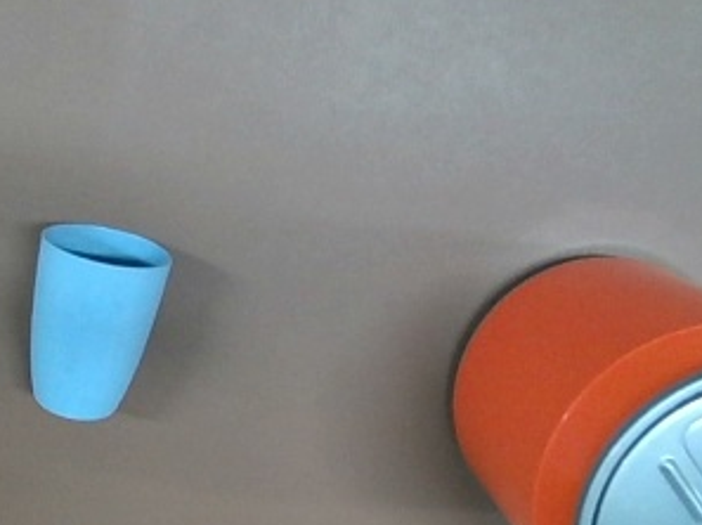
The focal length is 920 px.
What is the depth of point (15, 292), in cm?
59.3
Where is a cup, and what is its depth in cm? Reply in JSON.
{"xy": [98, 289], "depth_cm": 52.2}
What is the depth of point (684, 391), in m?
0.390
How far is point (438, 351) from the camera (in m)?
0.599
